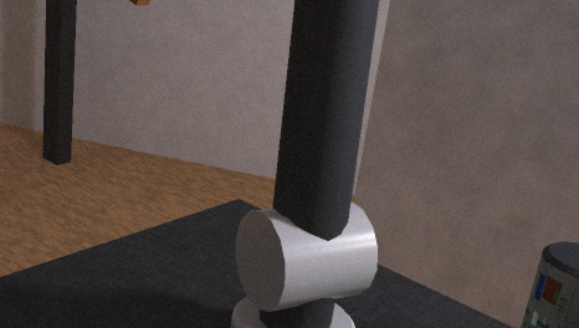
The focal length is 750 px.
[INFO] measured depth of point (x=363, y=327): 712 millimetres
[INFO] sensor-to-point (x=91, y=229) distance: 2483 millimetres
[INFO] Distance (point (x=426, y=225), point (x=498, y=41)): 297 millimetres
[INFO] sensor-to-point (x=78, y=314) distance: 663 millimetres
